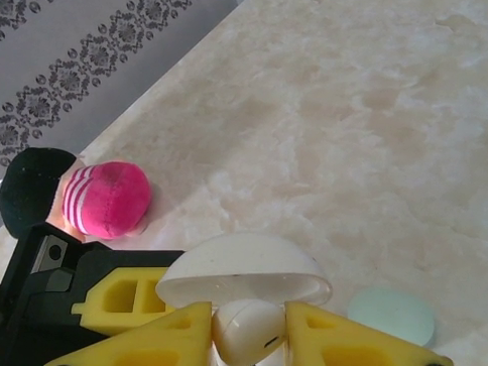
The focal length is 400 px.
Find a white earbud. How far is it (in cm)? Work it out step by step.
Pixel: (248, 327)
Edges: (242, 299), (257, 362)
Size in the image = sqrt((257 - 242)^2 + (362 - 299)^2) = 65 px
Real size: about 1.5 cm
Depth = focal length * real size / size in the image = 400 * 1.5 / 65 = 9.2 cm
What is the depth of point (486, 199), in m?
0.328
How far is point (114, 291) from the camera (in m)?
0.126
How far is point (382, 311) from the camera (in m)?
0.282
